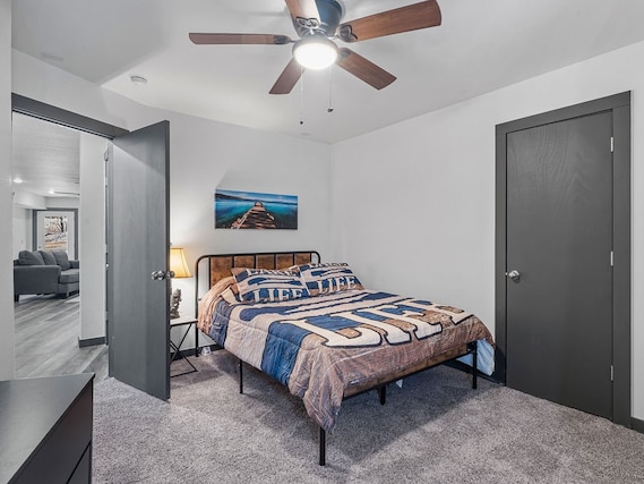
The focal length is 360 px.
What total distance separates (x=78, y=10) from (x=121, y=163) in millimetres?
1368

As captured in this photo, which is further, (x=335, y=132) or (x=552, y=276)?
(x=335, y=132)

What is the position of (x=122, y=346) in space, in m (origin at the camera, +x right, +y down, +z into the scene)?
(-1.79, 0.94, 3.24)

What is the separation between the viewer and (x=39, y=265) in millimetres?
7382

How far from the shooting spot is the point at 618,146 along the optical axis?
2514 mm

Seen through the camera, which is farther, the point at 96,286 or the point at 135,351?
the point at 96,286

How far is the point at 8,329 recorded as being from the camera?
1.78 meters

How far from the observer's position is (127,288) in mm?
3184

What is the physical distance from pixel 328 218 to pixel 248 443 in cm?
328

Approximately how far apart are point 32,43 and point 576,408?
15.5 feet

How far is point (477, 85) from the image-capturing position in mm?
3106

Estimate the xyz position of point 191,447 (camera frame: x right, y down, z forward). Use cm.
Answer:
(-81, 128, 225)

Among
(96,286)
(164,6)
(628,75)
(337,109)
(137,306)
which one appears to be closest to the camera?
(164,6)

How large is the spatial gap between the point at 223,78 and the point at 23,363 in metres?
3.52

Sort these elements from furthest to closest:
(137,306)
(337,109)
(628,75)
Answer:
1. (337,109)
2. (137,306)
3. (628,75)

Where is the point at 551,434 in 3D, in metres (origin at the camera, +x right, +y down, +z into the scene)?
(1.54, 1.29, 2.38)

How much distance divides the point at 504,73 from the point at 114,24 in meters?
2.83

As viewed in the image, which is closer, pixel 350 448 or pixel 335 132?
pixel 350 448

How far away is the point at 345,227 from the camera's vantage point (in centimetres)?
485

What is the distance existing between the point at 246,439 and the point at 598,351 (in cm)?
260

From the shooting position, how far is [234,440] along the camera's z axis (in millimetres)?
2325

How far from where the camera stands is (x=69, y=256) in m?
10.3

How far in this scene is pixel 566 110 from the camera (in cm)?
277
